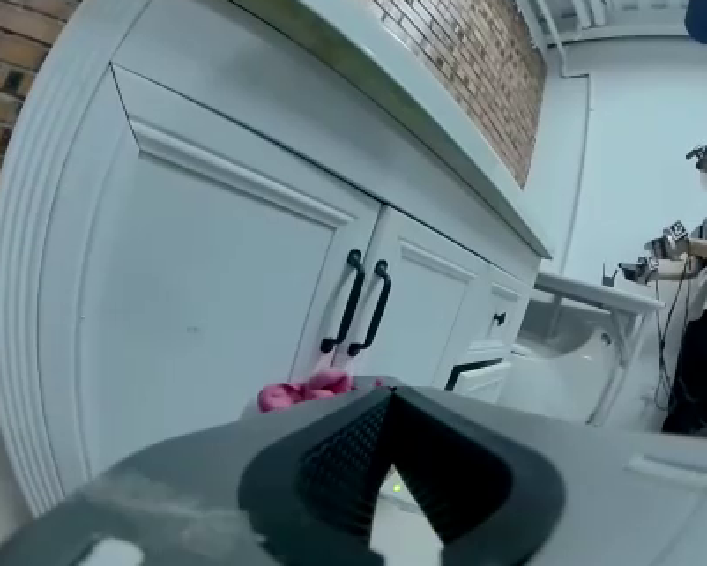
Operator: How far from the camera would you say the spot at pixel column 178, row 193 is?
Robot: 184 mm
Operator: Find the distance between the spot at pixel column 355, row 415 and the camera.
Robot: 87 mm
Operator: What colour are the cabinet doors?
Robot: White
Operator: Looking at this photo, would you say the spot at pixel column 154, row 194 is nearer to the camera than the point near column 307, row 392? (Y/N)
Robot: Y
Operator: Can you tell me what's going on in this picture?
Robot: A tilted close-up view from a gripper shows cabinets with a countertop and brick-patterned walls, with a bright room and some equipment off to the right.
Operator: Find the depth of the spot at pixel column 499, row 191.
Robot: 365 mm
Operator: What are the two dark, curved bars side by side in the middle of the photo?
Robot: They are the handles of the cabinet doors.
